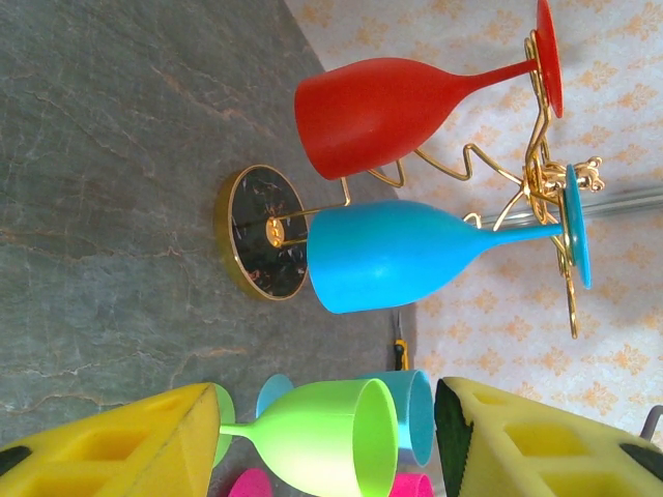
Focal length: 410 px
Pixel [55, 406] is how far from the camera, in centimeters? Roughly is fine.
From the lens, pixel [55, 406] is about 26 centimeters away.
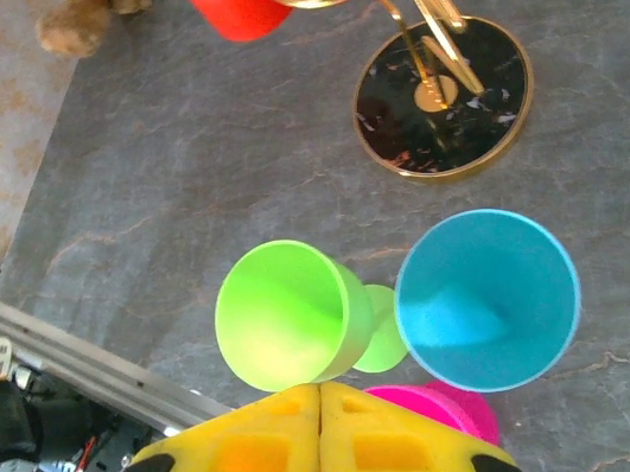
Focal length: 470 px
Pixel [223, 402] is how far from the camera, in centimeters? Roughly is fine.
From the lens, pixel [223, 402] is about 45 centimeters away.
